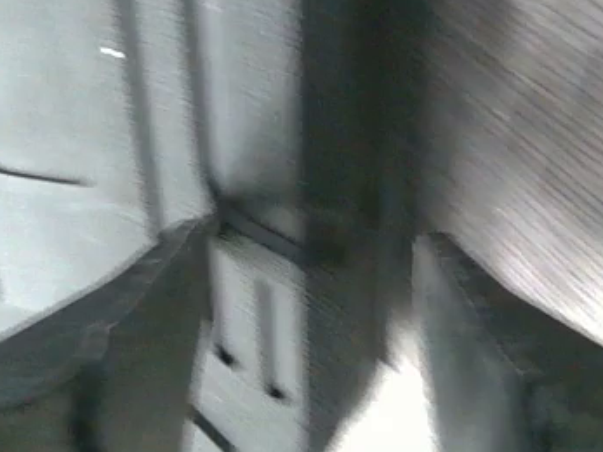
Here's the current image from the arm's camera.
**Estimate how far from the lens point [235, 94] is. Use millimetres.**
Point [235, 94] sits 130 millimetres from the camera.

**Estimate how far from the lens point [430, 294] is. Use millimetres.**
Point [430, 294] sits 130 millimetres from the camera.

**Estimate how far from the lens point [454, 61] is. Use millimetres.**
Point [454, 61] sits 170 millimetres from the camera.

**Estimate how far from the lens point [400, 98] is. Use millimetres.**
Point [400, 98] sits 191 millimetres from the camera.

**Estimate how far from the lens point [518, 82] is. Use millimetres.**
Point [518, 82] sits 156 millimetres from the camera.

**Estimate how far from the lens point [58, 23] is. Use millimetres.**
Point [58, 23] sits 145 millimetres from the camera.

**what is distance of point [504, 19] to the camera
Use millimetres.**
Point [504, 19] appears at a camera distance of 153 millimetres.

